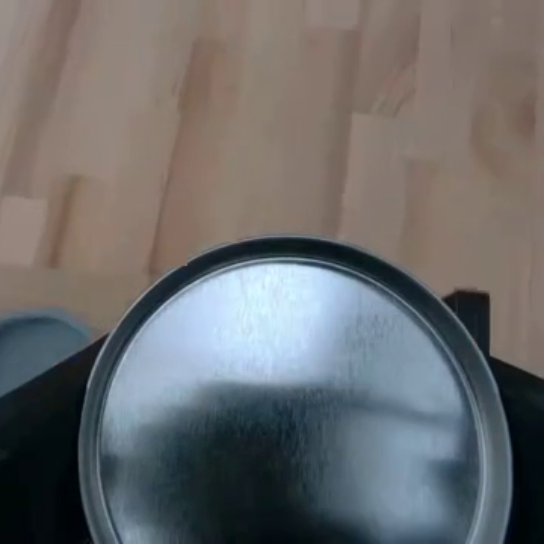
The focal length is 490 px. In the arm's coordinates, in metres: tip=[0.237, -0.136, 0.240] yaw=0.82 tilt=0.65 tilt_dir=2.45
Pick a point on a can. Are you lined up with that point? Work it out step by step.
Can: at (292, 396)
Where the gripper would land if it went straight down: (284, 361)
Offset right in the picture ≈ 0.000 m
Offset up in the picture ≈ -0.009 m
Picture right, in the arm's axes = (cos(yaw), sin(yaw)) = (cos(0.82), sin(0.82)) = (0.682, 0.731)
Picture up, in the arm's axes = (-sin(yaw), cos(yaw)) = (-0.731, 0.682)
Move = offset right * picture right + offset up * picture up = 0.000 * (0.682, 0.731) + (-0.009) * (-0.731, 0.682) = (0.007, -0.006) m
Target = tip + move = (0.237, -0.136) + (0.007, -0.006) = (0.244, -0.142) m
Length of the move = sqrt(0.007^2 + (-0.006)^2) = 0.009 m
Lined up (within 0.02 m)? 0.009 < 0.02, so yes
